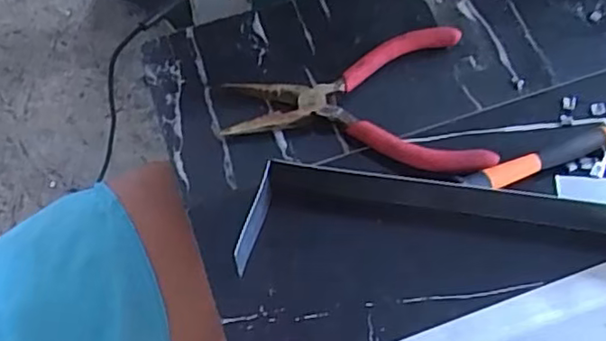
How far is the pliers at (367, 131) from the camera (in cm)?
36.8
